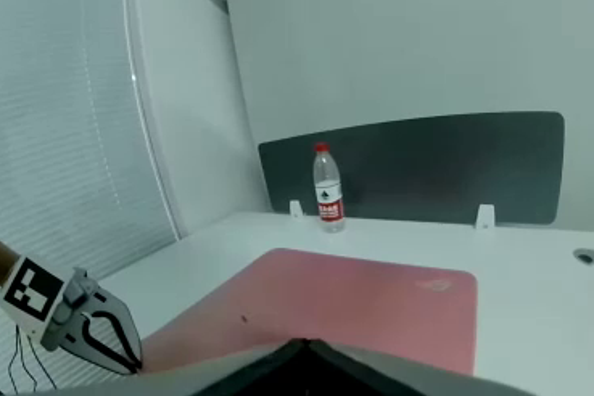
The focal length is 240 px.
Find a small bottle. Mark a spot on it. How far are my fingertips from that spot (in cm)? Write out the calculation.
Where the fingertips would meet: at (290, 332), depth ≈ 10.7 cm
Small bottle: at (327, 176), depth ≈ 58.4 cm
Forward = object depth − fingertip depth = 58.4 − 10.7 = 47.7 cm
Right of the fingertips ≈ 6.0 cm
Down from the fingertips ≈ -15.7 cm
Distance = √(forward² + right² + down²) = √(47.7² + 6.0² + (-15.7)²) = 50.6 cm
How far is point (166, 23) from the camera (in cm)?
70.7
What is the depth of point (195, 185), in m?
0.888
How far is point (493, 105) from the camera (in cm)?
53.7
